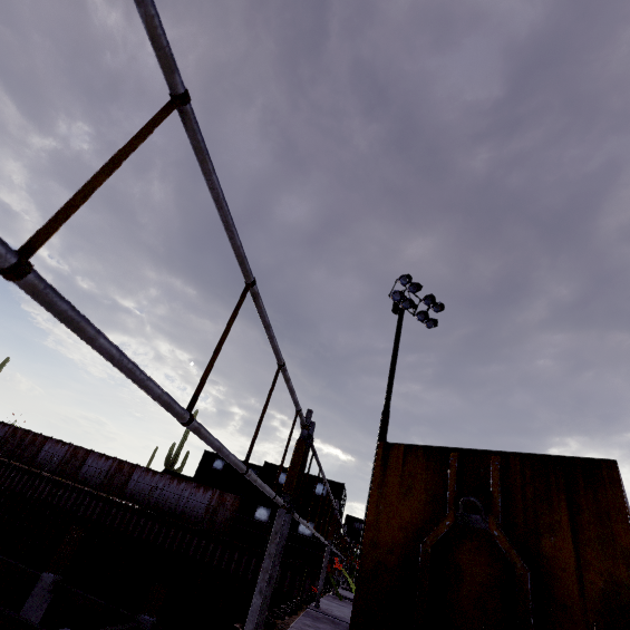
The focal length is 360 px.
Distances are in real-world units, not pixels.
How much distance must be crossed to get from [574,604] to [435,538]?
87cm

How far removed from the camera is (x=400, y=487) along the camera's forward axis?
332 centimetres

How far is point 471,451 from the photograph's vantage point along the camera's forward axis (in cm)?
316

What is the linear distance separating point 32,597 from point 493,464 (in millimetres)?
21163

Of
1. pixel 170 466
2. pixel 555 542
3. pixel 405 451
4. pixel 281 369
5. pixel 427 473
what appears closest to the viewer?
pixel 281 369

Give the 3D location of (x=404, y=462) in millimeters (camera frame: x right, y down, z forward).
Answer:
(839, 1378, 3438)

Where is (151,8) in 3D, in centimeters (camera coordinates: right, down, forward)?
(-30, -56, 62)

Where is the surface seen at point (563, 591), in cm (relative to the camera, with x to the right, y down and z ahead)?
(158, 175, 237)

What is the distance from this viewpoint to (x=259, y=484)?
1685 millimetres

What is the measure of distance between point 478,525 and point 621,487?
978 millimetres

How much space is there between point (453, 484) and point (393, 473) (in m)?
0.58

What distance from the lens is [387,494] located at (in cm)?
335

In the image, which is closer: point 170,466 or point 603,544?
point 603,544

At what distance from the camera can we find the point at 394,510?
3.24m

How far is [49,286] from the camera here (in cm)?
53

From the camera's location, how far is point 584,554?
2408mm

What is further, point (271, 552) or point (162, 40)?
point (271, 552)

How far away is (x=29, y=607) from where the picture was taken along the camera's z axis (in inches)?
593

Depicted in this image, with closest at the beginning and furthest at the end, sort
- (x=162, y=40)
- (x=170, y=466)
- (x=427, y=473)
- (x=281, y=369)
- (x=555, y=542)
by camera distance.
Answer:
(x=162, y=40) → (x=281, y=369) → (x=555, y=542) → (x=427, y=473) → (x=170, y=466)

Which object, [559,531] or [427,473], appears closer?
[559,531]

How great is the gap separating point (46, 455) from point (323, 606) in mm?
29163

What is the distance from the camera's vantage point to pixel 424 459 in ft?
11.0

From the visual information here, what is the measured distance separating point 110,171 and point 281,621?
4.55 meters
